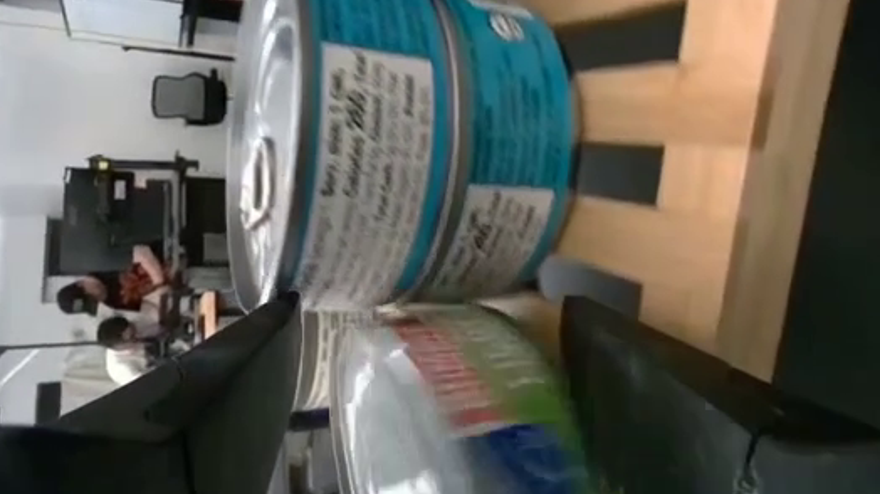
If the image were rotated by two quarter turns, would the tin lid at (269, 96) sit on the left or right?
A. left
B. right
B. right

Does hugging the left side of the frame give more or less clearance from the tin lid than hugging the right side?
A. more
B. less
B. less

